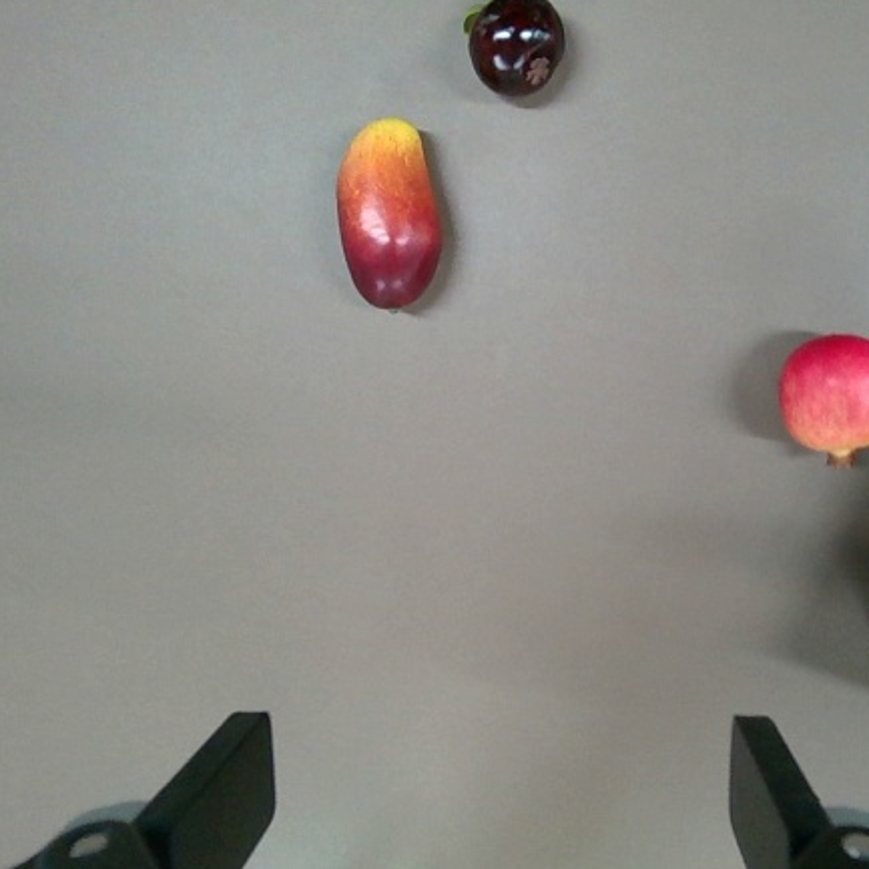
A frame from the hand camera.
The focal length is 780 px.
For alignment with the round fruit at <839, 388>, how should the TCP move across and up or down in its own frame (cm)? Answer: 18.8 right, 8.0 up
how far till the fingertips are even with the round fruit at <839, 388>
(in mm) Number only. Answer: 323
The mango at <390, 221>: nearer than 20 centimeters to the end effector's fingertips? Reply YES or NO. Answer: NO
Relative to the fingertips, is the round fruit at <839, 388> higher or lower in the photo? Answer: higher
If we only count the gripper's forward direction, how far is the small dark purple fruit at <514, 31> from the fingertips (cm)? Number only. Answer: 33.4
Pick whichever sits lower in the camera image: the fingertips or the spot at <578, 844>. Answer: the spot at <578, 844>
